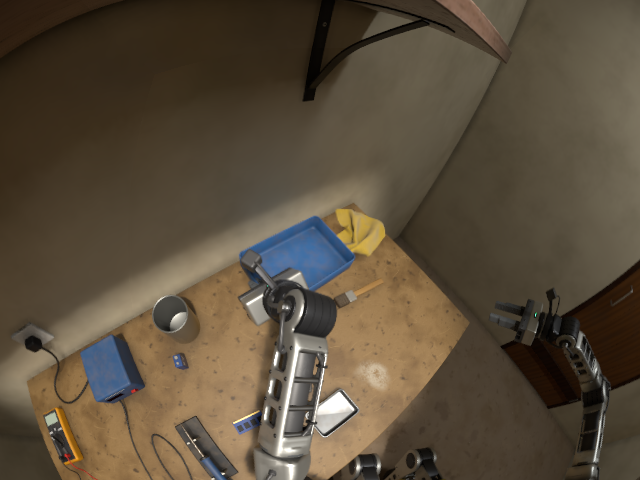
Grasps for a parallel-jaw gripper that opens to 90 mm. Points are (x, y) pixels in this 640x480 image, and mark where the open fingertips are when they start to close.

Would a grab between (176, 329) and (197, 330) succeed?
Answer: No

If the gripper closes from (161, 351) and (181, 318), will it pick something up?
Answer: No

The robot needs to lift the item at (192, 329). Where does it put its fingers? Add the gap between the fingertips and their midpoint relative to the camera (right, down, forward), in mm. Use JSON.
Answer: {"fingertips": [[176, 343], [196, 311]], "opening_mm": 81, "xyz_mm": [-267, 174, 417]}

